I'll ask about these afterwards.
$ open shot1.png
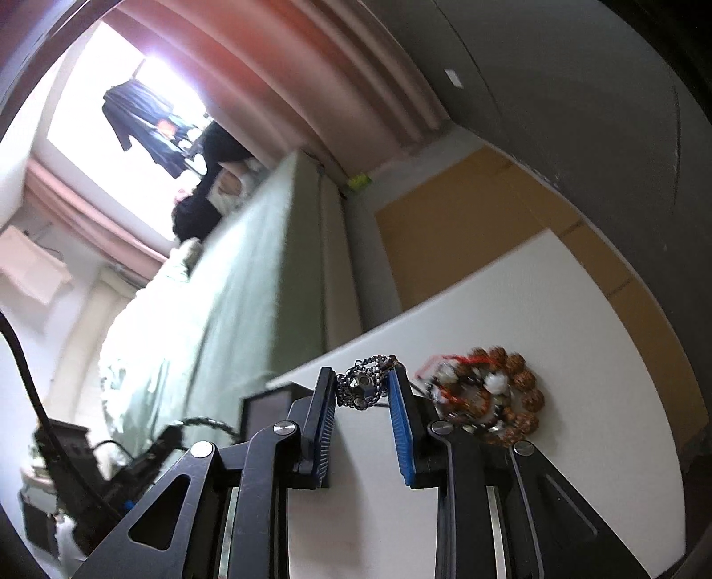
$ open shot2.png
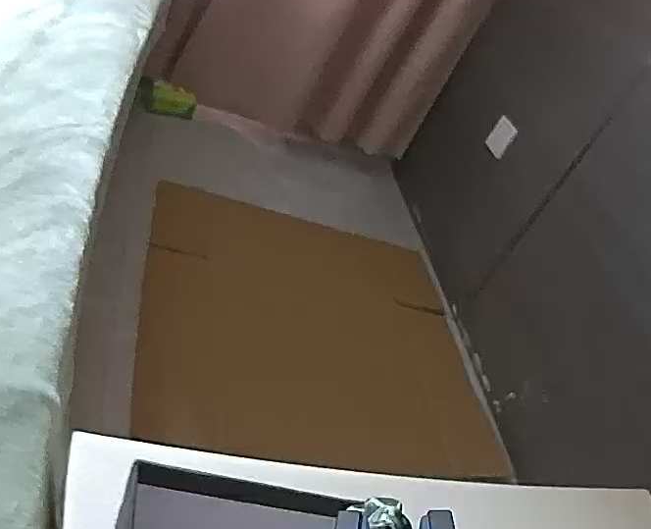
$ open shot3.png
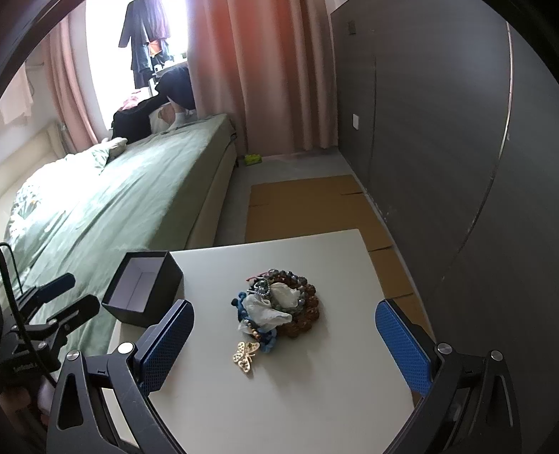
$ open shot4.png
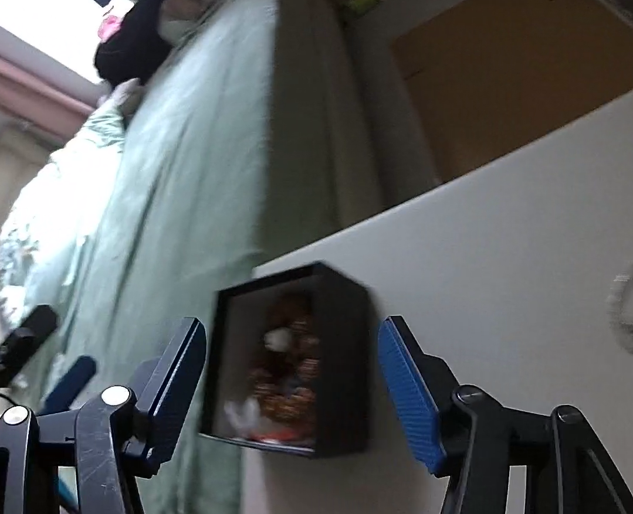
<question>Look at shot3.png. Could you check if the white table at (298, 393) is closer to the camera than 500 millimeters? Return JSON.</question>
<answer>{"estimate": true}</answer>
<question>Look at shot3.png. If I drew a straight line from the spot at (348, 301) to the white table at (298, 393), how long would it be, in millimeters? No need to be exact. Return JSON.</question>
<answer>{"estimate_mm": 144}</answer>
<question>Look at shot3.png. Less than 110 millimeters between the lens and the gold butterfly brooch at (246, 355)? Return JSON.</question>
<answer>{"estimate": false}</answer>
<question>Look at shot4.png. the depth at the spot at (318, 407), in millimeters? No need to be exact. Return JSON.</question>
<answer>{"estimate_mm": 187}</answer>
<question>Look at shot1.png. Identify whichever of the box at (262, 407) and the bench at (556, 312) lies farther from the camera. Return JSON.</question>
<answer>{"estimate": "box"}</answer>
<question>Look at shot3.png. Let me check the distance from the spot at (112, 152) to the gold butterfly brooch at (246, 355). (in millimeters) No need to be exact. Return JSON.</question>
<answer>{"estimate_mm": 1738}</answer>
